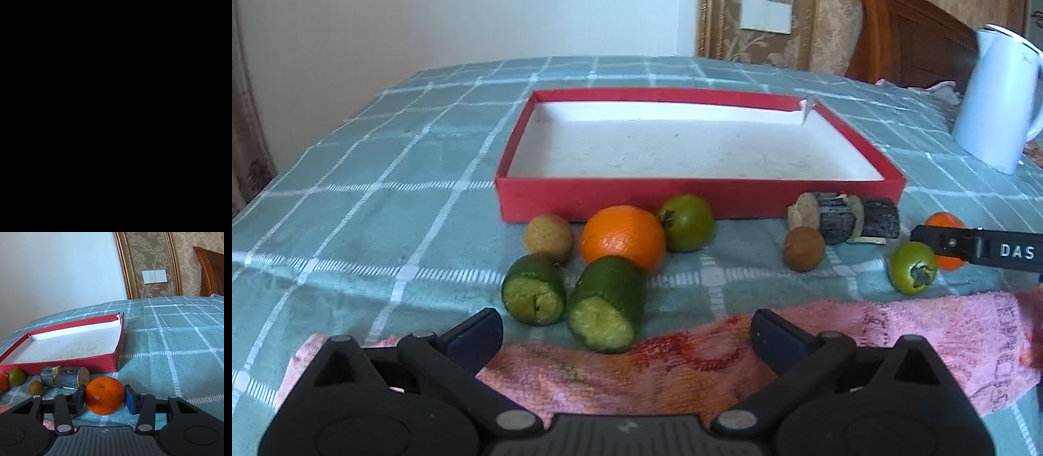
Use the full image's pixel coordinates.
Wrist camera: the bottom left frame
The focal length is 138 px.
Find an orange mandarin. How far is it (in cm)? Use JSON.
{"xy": [105, 395], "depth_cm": 11.6}
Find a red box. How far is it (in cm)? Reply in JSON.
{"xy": [73, 364], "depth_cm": 20.7}
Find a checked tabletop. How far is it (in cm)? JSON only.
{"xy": [189, 346], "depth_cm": 22.1}
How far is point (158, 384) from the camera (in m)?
0.167
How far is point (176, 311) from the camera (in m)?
0.384
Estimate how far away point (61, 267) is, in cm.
76.4
